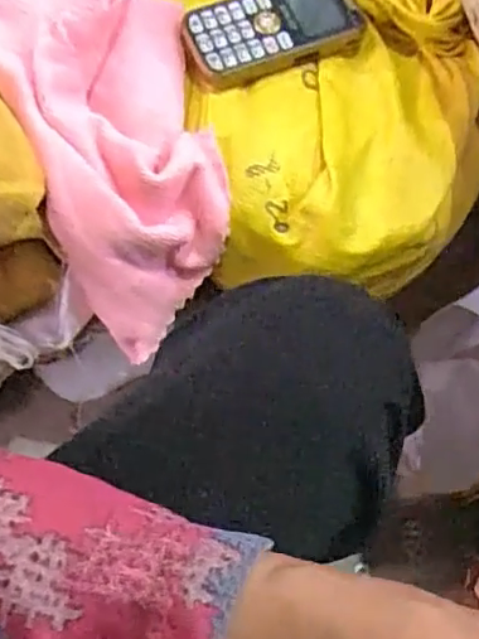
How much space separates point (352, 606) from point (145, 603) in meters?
0.085

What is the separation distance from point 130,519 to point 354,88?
355 millimetres

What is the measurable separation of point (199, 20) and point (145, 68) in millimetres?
50

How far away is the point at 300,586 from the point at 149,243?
0.286m

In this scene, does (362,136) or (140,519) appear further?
(362,136)

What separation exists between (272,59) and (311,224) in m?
0.124

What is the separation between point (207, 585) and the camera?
0.280 meters

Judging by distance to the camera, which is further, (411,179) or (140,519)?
(411,179)

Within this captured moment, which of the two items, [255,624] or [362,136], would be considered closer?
[255,624]

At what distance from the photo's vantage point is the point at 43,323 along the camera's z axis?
0.594 metres

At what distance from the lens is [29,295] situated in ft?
1.933

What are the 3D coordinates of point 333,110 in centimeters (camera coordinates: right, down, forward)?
(7.0, -14.8, 51.1)

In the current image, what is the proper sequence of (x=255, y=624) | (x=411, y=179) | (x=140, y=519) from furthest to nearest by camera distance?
(x=411, y=179)
(x=140, y=519)
(x=255, y=624)

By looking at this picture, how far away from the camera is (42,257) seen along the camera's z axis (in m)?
0.590

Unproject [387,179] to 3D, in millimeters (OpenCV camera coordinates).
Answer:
(105, -96, 488)

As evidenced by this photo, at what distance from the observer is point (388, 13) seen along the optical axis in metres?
0.535

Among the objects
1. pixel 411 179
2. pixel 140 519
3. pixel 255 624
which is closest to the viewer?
pixel 255 624

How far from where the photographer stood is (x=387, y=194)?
19.03 inches

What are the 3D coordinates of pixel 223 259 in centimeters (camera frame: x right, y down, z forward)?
(-0.8, -4.3, 52.7)

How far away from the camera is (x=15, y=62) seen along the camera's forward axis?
1.604ft

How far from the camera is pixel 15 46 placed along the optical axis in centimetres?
48.8

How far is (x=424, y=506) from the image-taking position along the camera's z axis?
645 mm

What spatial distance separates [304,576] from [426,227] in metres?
0.292
